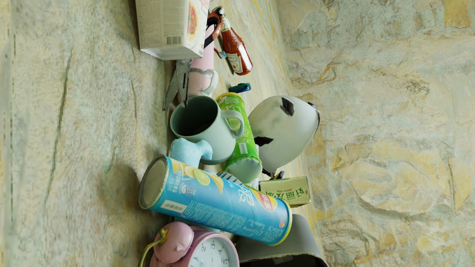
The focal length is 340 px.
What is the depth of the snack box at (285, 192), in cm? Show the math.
Edge pixels: (259, 190), (308, 185)
Actual size across the line of sight ≈ 12.6 cm
Size in pixels = √((308 − 259)² + (190 − 185)²) = 49 px
Depth = focal length × actual size ÷ size in pixels = 340 × 12.6 ÷ 49 = 87.4 cm
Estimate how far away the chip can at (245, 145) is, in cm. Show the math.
Edge pixels: (233, 92), (244, 183)
Actual size across the line of sight ≈ 18.6 cm
Size in pixels = √((244 − 233)² + (183 − 92)²) = 92 px
Depth = focal length × actual size ÷ size in pixels = 340 × 18.6 ÷ 92 = 68.7 cm
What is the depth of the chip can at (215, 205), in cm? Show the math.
Edge pixels: (142, 177), (288, 233)
Actual size across the line of sight ≈ 21.4 cm
Size in pixels = √((288 − 142)² + (233 − 177)²) = 156 px
Depth = focal length × actual size ÷ size in pixels = 340 × 21.4 ÷ 156 = 46.6 cm
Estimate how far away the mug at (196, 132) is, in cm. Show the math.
Edge pixels: (172, 112), (234, 146)
Actual size across the line of sight ≈ 12.1 cm
Size in pixels = √((234 − 172)² + (146 − 112)²) = 71 px
Depth = focal length × actual size ÷ size in pixels = 340 × 12.1 ÷ 71 = 57.9 cm
